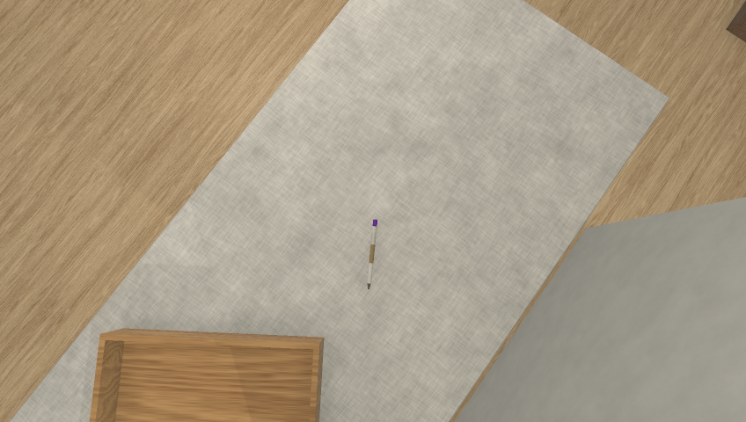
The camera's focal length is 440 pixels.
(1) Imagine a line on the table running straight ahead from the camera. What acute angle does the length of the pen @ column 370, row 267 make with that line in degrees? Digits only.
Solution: 4
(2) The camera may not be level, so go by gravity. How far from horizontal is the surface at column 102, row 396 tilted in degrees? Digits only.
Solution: 89
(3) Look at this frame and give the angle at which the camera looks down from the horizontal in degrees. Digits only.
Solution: 82
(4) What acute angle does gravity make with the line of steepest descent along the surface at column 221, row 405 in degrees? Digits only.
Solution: 90
